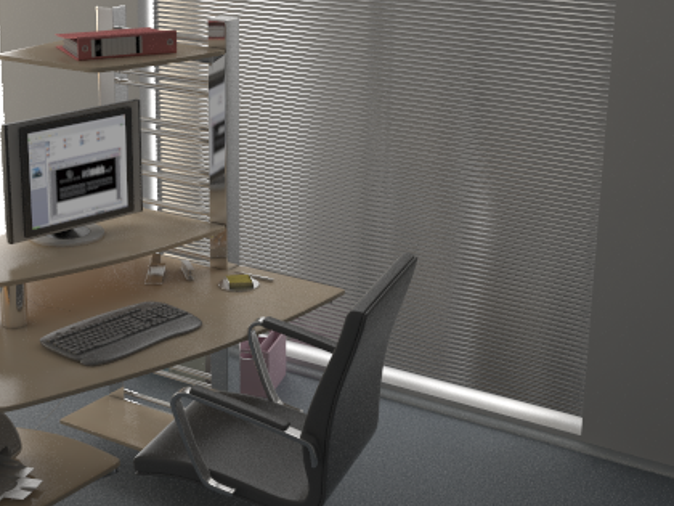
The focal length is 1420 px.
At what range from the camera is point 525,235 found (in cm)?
516

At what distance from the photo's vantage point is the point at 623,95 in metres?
4.76

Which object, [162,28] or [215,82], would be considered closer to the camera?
[215,82]

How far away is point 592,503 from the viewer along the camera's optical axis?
189 inches

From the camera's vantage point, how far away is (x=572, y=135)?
4.97m

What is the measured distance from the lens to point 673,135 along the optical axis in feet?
15.5

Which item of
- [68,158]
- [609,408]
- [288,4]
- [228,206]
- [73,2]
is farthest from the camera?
[73,2]

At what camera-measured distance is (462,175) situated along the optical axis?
17.2ft

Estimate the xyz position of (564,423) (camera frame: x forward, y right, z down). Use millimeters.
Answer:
(5272, 818, 617)

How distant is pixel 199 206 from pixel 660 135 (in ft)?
6.64

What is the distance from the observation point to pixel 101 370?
3.91 metres

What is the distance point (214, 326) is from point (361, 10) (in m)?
1.58

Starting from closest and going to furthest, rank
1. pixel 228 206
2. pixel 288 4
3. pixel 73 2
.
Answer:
pixel 228 206 < pixel 288 4 < pixel 73 2

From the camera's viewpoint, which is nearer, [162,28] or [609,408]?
[609,408]

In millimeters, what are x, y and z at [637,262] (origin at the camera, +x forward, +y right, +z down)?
(4890, 1002, 32)

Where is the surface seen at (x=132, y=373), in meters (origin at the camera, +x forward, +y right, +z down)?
(3.90, -0.56, 0.33)

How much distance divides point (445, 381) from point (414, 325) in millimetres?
243

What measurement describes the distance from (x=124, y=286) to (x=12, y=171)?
0.56 m

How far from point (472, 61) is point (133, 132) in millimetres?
1286

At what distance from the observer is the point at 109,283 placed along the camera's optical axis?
4.58 metres

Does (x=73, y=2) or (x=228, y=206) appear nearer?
(x=228, y=206)

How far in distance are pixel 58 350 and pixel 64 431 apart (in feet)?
4.21

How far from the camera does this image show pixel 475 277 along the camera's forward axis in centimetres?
532
